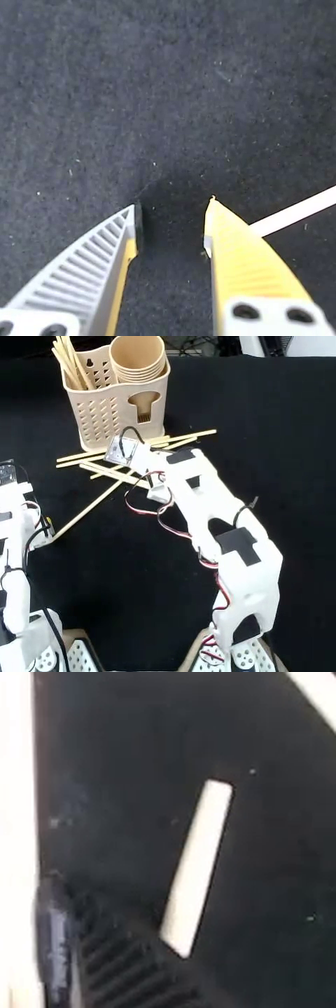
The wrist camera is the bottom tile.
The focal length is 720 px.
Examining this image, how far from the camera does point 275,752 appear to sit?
0.14 metres

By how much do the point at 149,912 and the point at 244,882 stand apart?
0.063ft

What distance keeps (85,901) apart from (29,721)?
31 millimetres

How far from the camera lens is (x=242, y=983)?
15.1 cm

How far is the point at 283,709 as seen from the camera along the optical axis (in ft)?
0.44

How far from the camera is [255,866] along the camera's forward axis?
0.467 ft

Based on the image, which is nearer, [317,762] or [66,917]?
[66,917]

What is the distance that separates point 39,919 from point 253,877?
0.145ft

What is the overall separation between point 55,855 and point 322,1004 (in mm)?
69

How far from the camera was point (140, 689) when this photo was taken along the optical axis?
0.399 feet

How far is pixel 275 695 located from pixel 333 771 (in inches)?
0.79

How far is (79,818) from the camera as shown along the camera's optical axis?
12.5 centimetres

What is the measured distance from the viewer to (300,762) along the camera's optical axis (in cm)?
13.9

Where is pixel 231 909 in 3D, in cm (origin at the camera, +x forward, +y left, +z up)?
(14.4, -1.2, -1.3)

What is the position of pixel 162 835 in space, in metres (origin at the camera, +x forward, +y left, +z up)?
(0.133, 0.001, 0.001)

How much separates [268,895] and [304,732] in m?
0.03

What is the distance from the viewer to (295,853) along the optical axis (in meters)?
0.14

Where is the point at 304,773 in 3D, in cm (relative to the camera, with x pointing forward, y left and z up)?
(14.0, -2.5, 1.2)

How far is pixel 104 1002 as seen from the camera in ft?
0.33

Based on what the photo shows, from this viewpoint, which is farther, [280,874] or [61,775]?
[280,874]
